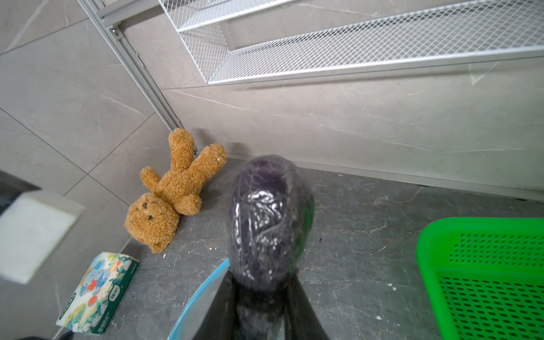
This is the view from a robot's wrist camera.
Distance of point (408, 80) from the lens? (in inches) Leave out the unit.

12.5

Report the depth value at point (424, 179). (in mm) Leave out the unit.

417

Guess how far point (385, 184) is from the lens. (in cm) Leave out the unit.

43.6

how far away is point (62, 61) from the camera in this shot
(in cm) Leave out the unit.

44.0

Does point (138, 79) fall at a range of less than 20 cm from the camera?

No

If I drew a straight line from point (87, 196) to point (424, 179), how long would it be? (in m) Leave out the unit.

0.831

